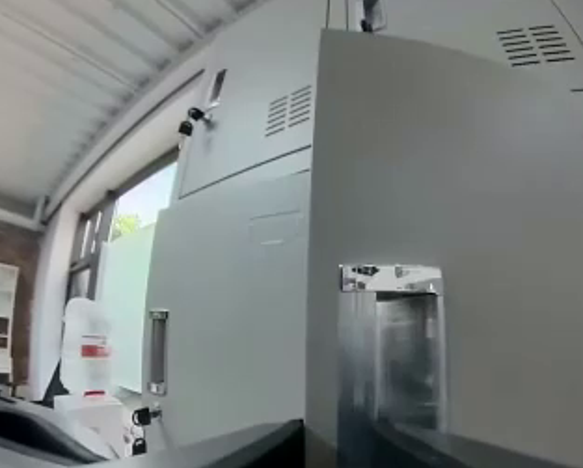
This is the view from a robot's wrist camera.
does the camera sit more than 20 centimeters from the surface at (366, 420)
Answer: no
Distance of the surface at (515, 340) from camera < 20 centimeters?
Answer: yes
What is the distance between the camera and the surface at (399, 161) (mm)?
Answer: It's about 126 millimeters away.
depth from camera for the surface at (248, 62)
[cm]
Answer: I'd say 47.3 centimeters.
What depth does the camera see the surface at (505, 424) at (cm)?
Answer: I'd say 8.3 centimeters.
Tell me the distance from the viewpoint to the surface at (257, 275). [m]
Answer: 0.293 meters.
